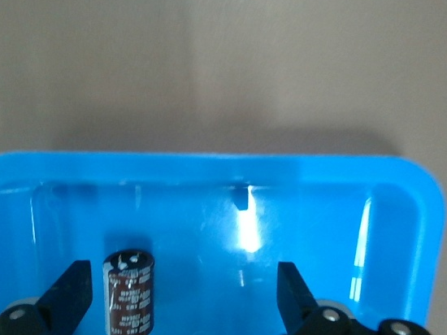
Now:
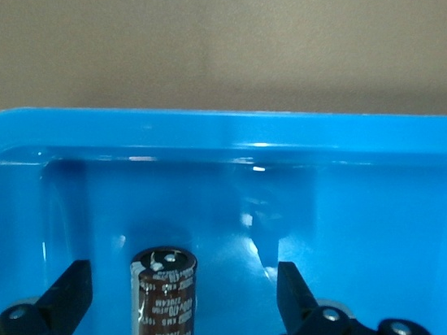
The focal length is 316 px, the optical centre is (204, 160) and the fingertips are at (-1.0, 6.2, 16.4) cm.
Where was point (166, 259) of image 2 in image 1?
[130, 260]
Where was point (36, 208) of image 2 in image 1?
[30, 222]
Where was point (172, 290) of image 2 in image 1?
[133, 284]
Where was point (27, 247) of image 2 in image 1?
[23, 253]
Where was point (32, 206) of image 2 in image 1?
[26, 220]
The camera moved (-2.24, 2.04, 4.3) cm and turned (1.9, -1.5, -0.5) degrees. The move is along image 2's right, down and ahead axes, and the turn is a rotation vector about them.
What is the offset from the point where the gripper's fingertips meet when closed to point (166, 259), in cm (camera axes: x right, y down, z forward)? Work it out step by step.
Same point in image 1: (130, 260)
Lens distortion: small
Without the rotation = (130, 260) rotated by (-1.9, 1.5, 0.5) degrees = (137, 270)
Parallax in x = 137 − 166 = -29 px
Pixels from centre = 137 − 204 = -67 px
Depth = (focal length × move right − pixels from centre × move ahead) / parallax = (316 × (-2.24) − (-67) × 4.3) / (-29) = (-707.84 − (-288.1)) / (-29) = -419.74 / (-29) = 14.5 cm
Right of the camera = (x − centre x) × depth / focal length = (166 − 204) × 14.5 / 316 = -1.7 cm
Down from the camera = (y − centre y) × depth / focal length = (259 − 160) × 14.5 / 316 = 4.5 cm
Offset = (right, down, depth) − fingertips = (-1.7, 4.5, 14.5) − (-1.0, 6.2, 16.4) = (-0.7, -1.7, -1.9) cm
Between the fingers? no
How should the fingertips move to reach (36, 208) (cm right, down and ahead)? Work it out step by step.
Same point in image 1: (30, 222)
Lens distortion: small
Without the rotation = (30, 222) rotated by (-1.9, 1.5, 0.5) degrees = (39, 231)
Parallax in y = 231 − 208 = 23 px
Pixels from centre = 231 − 160 = 71 px
Depth = (focal length × move down − pixels from centre × move ahead) / parallax = (316 × 2.04 − 71 × 4.3) / 23 = (644.64 − 305.3) / 23 = 339.34 / 23 = 14.8 cm
Right of the camera = (x − centre x) × depth / focal length = (36 − 204) × 14.8 / 316 = -7.9 cm
Down from the camera = (y − centre y) × depth / focal length = (208 − 160) × 14.8 / 316 = 2.2 cm
Offset = (right, down, depth) − fingertips = (-7.9, 2.2, 14.8) − (-1.0, 6.2, 16.4) = (-6.9, -4.0, -1.6) cm
Between the fingers? no
